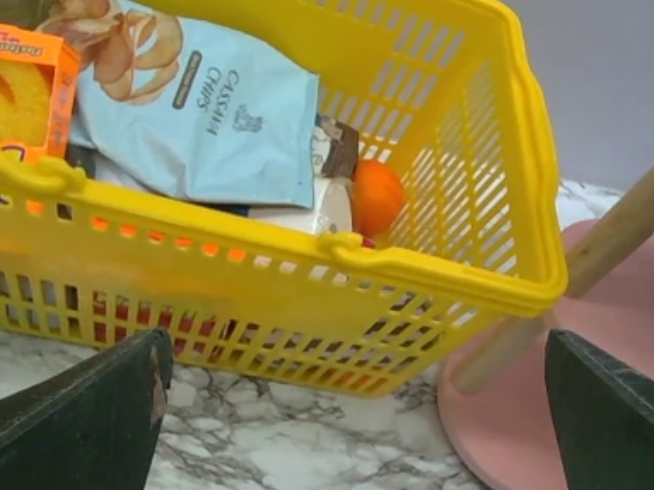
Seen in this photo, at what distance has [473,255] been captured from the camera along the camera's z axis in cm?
50.1

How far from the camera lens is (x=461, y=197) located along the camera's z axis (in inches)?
21.59

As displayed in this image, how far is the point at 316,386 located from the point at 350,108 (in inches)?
10.74

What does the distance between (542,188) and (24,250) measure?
0.334 m

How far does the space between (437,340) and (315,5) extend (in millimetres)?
310

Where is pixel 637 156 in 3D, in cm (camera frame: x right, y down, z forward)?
(41.4, -11.9, 86.0)

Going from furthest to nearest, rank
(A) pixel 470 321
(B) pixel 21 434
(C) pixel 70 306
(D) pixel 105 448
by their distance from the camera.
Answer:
(C) pixel 70 306, (A) pixel 470 321, (D) pixel 105 448, (B) pixel 21 434

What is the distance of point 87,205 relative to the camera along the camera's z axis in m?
0.350

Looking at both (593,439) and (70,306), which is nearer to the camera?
(593,439)

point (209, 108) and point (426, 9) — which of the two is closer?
point (209, 108)

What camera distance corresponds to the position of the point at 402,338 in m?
0.478

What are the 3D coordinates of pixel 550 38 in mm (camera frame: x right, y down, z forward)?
(241, -223, 706)

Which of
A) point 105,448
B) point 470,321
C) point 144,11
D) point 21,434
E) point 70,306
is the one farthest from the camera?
point 144,11

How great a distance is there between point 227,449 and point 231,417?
27mm

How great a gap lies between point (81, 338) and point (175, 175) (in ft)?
0.491

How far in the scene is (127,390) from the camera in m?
0.128

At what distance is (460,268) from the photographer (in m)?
0.382

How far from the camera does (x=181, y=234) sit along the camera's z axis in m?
0.364

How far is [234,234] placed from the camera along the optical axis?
1.187 feet

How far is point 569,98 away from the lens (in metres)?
0.774

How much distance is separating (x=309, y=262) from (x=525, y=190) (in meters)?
0.178

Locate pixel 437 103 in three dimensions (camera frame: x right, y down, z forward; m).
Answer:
(0.108, -0.136, 0.641)

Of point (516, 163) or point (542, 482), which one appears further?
point (542, 482)
